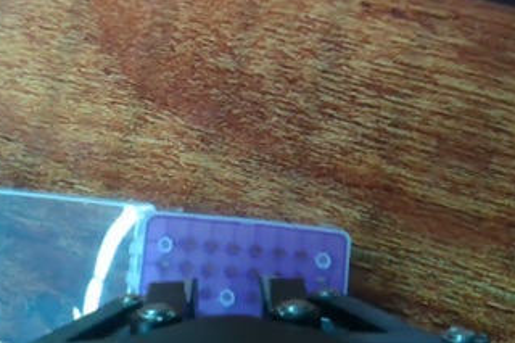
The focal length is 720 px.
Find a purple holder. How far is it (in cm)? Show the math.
Pixel: (221, 250)
Endpoints: (144, 259), (347, 278)
Size in pixels = sqrt((347 - 144)^2 + (278 - 259)^2) = 204 px
True size: about 8.0 cm
Distance from the camera = focal length * true size / size in pixels = 720 * 8.0 / 204 = 28.2 cm
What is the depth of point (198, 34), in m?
0.34
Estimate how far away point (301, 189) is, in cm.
33.2
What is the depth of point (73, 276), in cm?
33.1
